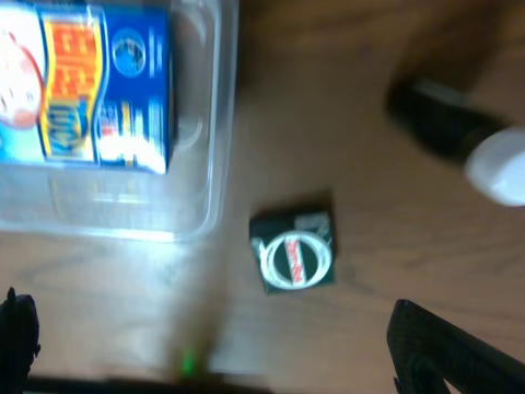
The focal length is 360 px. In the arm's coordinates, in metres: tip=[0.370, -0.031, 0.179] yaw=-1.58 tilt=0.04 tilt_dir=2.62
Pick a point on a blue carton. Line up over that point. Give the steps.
Blue carton: at (76, 59)
Where the gripper would land: (218, 128)
Error right in the picture ≈ -0.088 m
Error up in the picture ≈ 0.051 m
Picture right, in the arm's axes = (cos(yaw), sin(yaw)) = (cos(-1.58), sin(-1.58)) = (-0.009, -1.000)
Picture up, in the arm's axes = (-sin(yaw), cos(yaw)) = (1.000, -0.009)
Move = error right × picture right + error up × picture up = -0.088 × (-0.009, -1.000) + 0.051 × (1.000, -0.009) = (0.052, 0.088) m
New position = tip + move = (0.370, -0.031) + (0.052, 0.088) = (0.422, 0.057) m
Length of the move = √(0.052² + 0.088²) = 0.102 m
Lined up to begin with (within 0.02 m)? 0.102 ≥ 0.02, so no
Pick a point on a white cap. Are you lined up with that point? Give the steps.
White cap: at (515, 164)
Where the gripper would land: (218, 128)
Error right in the picture ≈ 0.129 m
Error up in the picture ≈ 0.020 m (as if seen from straight overhead; perspective puts the point's pixel below the landing spot)
Picture right, in the arm's axes = (cos(yaw), sin(yaw)) = (cos(-1.58), sin(-1.58)) = (-0.009, -1.000)
Picture up, in the arm's axes = (-sin(yaw), cos(yaw)) = (1.000, -0.009)
Move = error right × picture right + error up × picture up = 0.129 × (-0.009, -1.000) + 0.020 × (1.000, -0.009) = (0.019, -0.129) m
New position = tip + move = (0.370, -0.031) + (0.019, -0.129) = (0.389, -0.160) m
Length of the move = √(0.019² + (-0.129)²) = 0.130 m
Lined up (within 0.02 m)? 0.130 ≥ 0.02, so no
